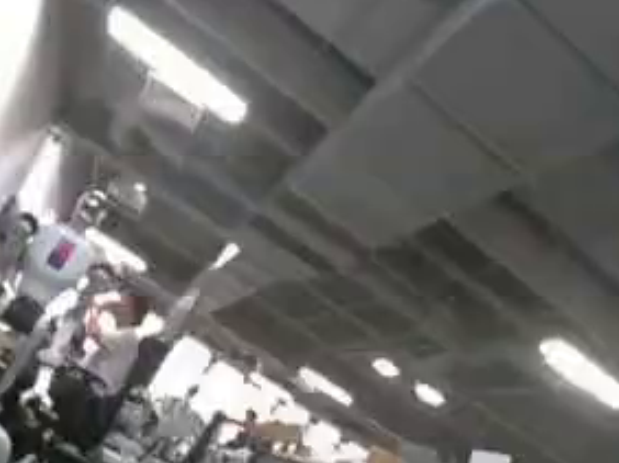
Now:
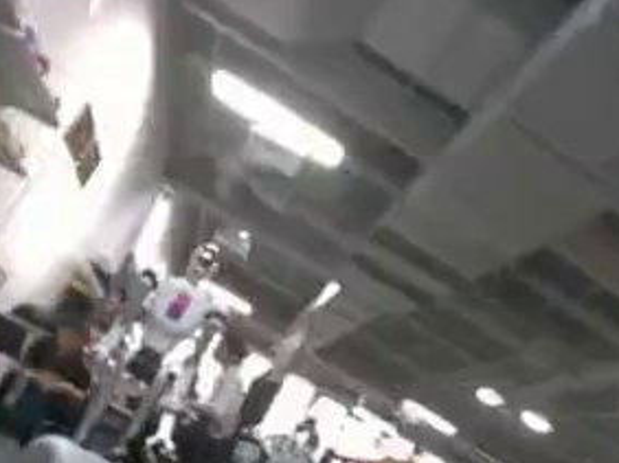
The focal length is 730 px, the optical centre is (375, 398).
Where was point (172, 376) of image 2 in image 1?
[51, 328]
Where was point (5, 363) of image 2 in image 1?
out of view
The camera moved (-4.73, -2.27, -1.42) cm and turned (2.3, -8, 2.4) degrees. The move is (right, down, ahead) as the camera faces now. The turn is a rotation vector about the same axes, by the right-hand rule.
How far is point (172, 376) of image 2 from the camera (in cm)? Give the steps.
Same point in image 1: (51, 328)
Lens distortion: small
Without the rotation = (51, 328) rotated by (-2.3, 8, -2.4) degrees = (165, 371)
Parallax in x = 165 - 172 = -7 px, too small to triangulate
Estimated depth ≈ 447.1 cm
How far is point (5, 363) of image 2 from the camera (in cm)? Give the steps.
Same point in image 1: out of view, so can't triangulate
Estimated depth ≈ 556.2 cm
